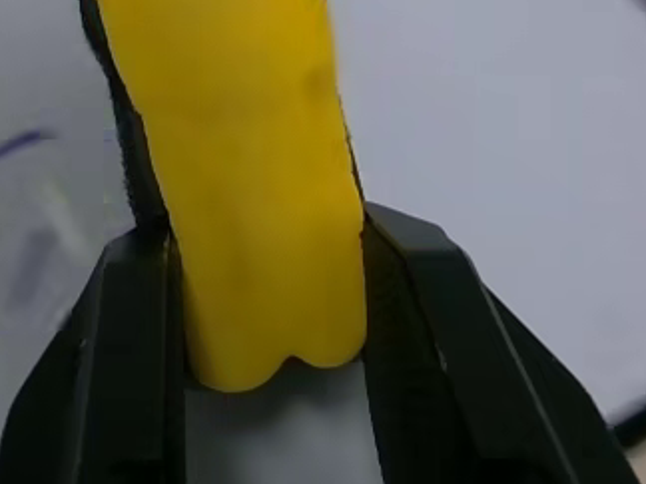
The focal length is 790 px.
- Estimate the distance that separates pixel (156, 12) and pixel (150, 198). In millimeters, please. Leave out the unit.
= 23
- how much behind pixel (485, 417) is pixel (150, 198)
In millimeters, please. Leave out the unit.
= 27
- Estimate how far from the lens pixel (156, 12) is. In millimeters, please. Leave out the unit.
= 86
- Measure how far pixel (485, 417) and pixel (569, 479) are from each other. In millimeters, please. Leave out the unit.
= 8
- Depth check: which is nearer the camera, pixel (569, 479) or pixel (318, 126)?
= pixel (569, 479)
- Report the depth value at pixel (473, 415). In millimeters, please. Leave out the unit.
= 69
